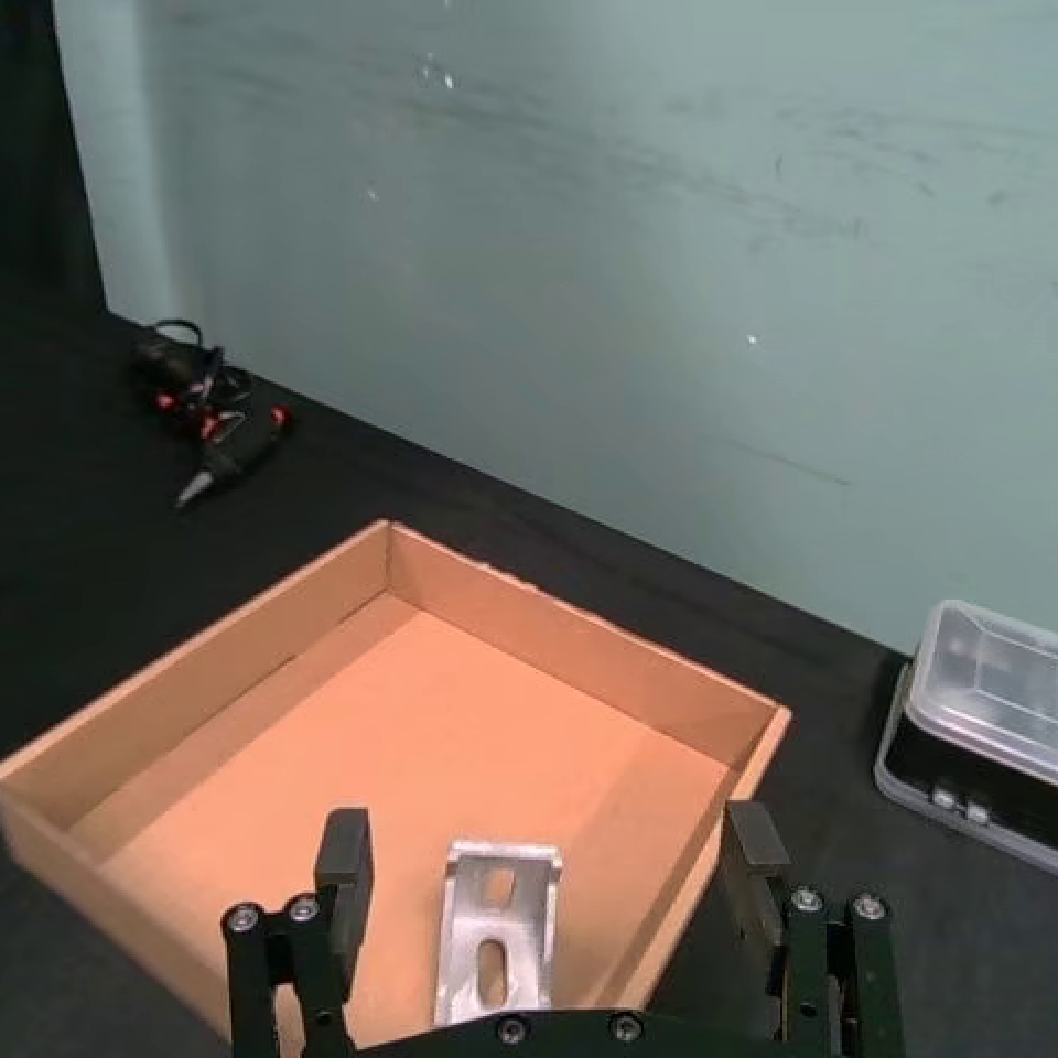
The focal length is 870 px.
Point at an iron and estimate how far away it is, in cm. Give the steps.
Location: (499, 929)
Edges: (441, 931), (551, 940)
Apparent size = √((551 - 441)² + (940 - 931)²) = 110 px
Actual size ≈ 3.4 cm
Depth = focal length × actual size / apparent size = 870 × 3.4 / 110 = 26.9 cm
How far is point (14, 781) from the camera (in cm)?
27.2
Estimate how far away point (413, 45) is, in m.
0.753
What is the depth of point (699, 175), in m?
0.656
